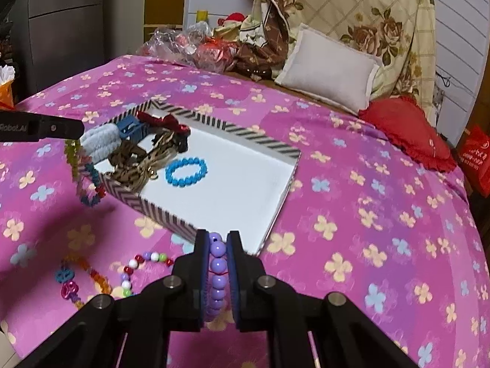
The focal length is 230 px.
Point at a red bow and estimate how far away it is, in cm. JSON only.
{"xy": [169, 121], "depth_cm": 38.8}
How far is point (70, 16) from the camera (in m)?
0.900
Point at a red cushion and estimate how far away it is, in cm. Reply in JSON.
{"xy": [403, 121], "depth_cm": 55.4}
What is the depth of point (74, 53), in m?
1.083
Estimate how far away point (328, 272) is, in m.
0.236
